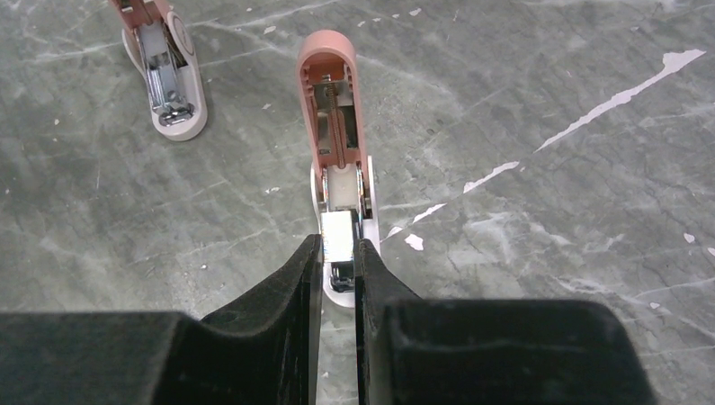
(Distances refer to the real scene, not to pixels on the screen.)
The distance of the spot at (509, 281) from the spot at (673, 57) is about 14 cm.
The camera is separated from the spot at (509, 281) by 17 cm.
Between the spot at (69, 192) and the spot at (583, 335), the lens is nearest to the spot at (583, 335).
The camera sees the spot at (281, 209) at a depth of 19 cm.
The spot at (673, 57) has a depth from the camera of 20 cm.
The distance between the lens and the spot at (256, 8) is 23 cm.
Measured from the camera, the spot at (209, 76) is 22 cm away.
